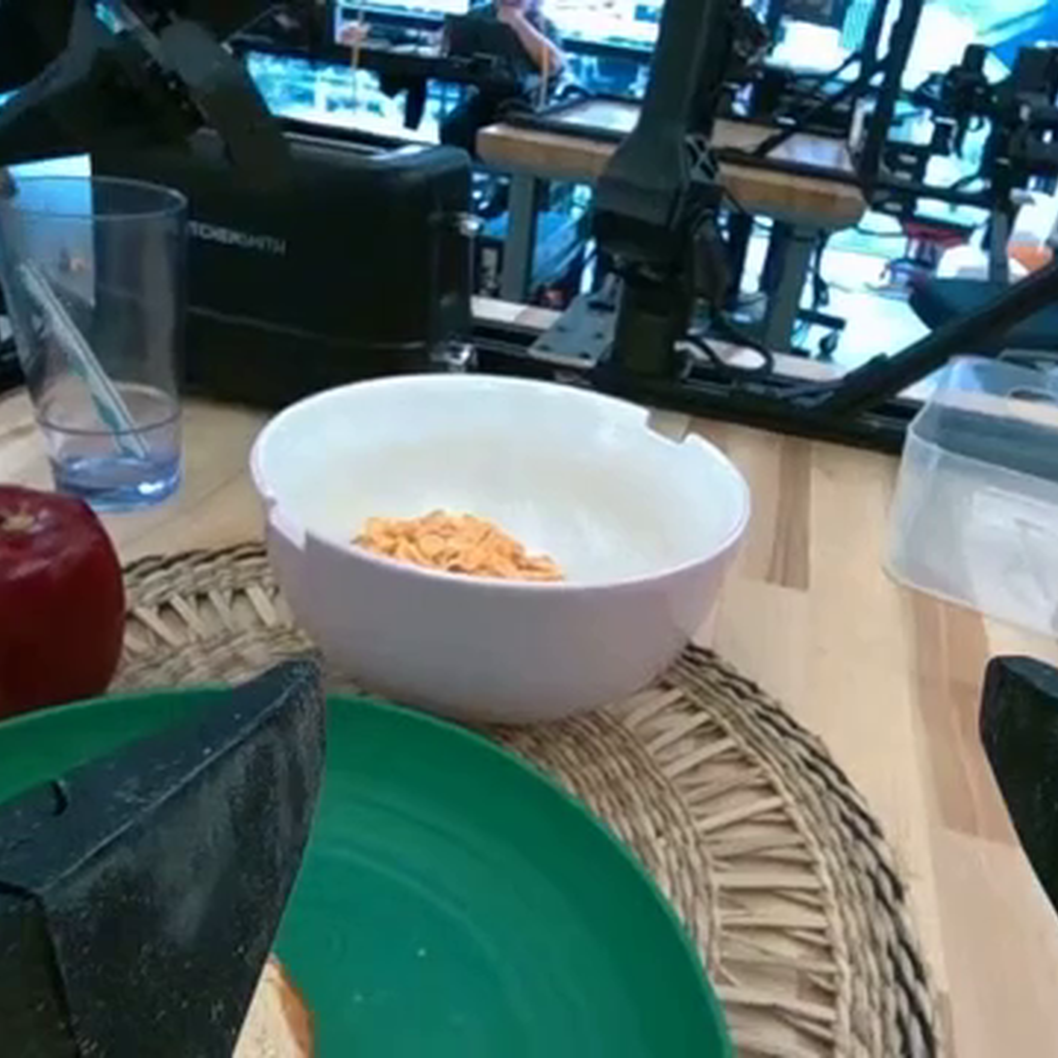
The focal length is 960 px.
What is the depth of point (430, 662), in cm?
30.5
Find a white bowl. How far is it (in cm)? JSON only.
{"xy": [524, 454], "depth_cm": 43.9}
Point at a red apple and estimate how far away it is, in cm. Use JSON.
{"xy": [10, 556], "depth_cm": 29.4}
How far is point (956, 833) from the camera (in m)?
0.358
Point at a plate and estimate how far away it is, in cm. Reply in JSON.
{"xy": [480, 938], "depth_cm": 27.3}
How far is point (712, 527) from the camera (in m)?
0.371
